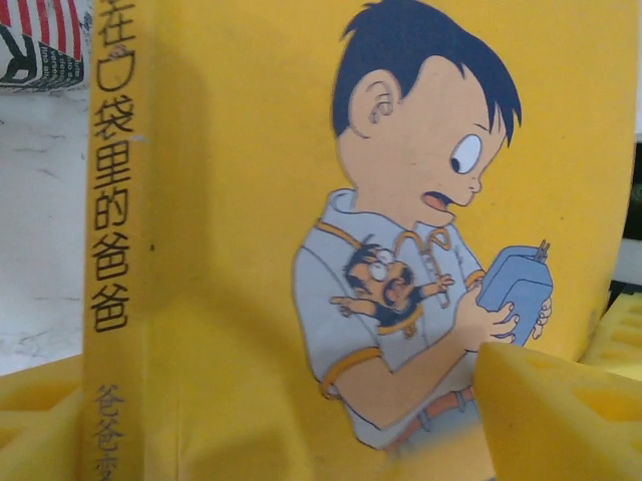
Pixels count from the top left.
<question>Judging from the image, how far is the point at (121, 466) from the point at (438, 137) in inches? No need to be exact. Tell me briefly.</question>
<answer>Approximately 3 in.</answer>
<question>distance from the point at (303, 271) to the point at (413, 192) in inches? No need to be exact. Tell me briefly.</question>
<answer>I get 1 in.</answer>
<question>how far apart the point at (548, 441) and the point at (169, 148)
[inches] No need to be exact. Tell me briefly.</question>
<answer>Around 3 in, point to point.</answer>
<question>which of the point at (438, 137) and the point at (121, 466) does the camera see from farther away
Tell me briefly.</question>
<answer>My answer is the point at (438, 137).</answer>
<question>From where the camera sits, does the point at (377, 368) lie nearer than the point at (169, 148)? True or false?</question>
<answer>False</answer>
